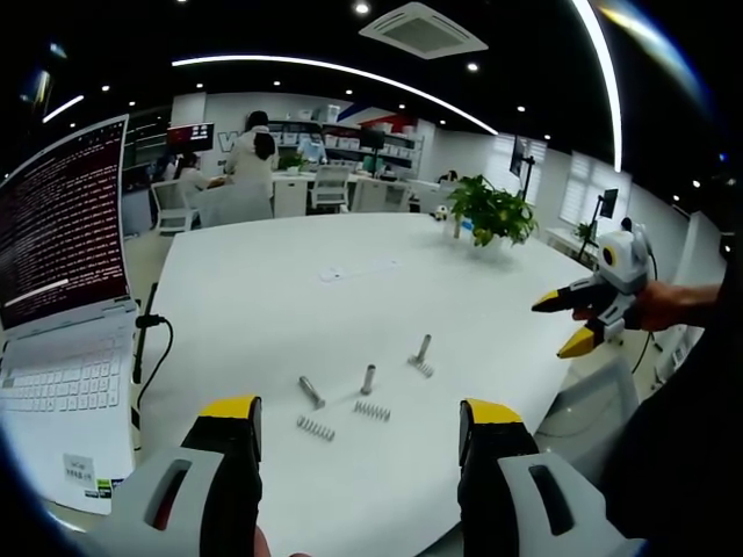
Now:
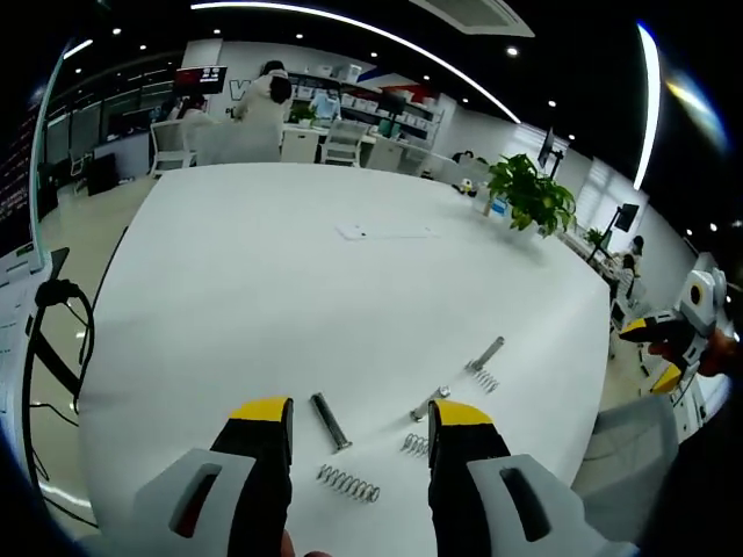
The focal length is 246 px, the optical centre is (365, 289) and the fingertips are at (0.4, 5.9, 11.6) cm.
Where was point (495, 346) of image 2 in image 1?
[427, 343]
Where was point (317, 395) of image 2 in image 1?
[302, 377]
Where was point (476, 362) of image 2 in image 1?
[417, 356]
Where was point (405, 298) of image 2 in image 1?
[369, 318]
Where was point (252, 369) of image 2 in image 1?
[261, 368]
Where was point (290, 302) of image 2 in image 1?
[285, 328]
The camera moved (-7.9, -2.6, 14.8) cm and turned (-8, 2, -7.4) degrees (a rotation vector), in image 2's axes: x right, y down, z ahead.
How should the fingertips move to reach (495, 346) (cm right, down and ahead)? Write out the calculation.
Match in image 1: (427, 343)
Lens distortion: too large to triangulate
Estimated depth ≈ 26.5 cm
Right of the camera ≈ 15.9 cm
Down from the camera ≈ 6.9 cm
Offset = (right, down, depth) − fingertips = (15.9, 6.9, 26.5) − (0.4, 5.9, 11.6) = (15.5, 1.0, 14.9) cm
Is that point where the fingertips would close? no
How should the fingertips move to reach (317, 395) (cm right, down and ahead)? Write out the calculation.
Match in image 1: (302, 377)
Lens distortion: small
With the camera's turn undone = (302, 377) rotated by (8, -2, 7.4) degrees = (287, 332)
Shift in y = 332 − 395 = -63 px
Pixels from centre = 332 − 289 = 43 px
Depth = (focal length × move down − pixels from centre × move ahead) ÷ shift = (246 × (-2.6) − 43 × 14.8) ÷ (-63) = (-639.6 − 636.4) ÷ (-63) = -1276 ÷ (-63) = 20.3 cm
Right of the camera ≈ -4.3 cm
Down from the camera ≈ 9.4 cm
Offset = (right, down, depth) − fingertips = (-4.3, 9.4, 20.3) − (0.4, 5.9, 11.6) = (-4.7, 3.5, 8.7) cm
Is that point where the fingertips would close? no
